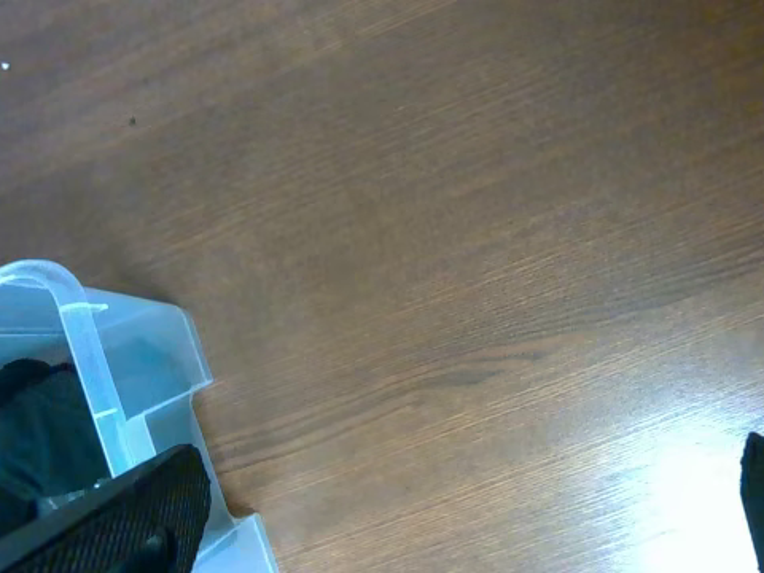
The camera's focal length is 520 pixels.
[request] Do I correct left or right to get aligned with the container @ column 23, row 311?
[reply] left
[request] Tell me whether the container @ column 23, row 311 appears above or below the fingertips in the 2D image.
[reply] above
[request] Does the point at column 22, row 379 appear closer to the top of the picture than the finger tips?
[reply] yes
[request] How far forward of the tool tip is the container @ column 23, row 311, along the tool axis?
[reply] 202 mm
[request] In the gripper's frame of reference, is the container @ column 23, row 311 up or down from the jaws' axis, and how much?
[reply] down: 73 mm
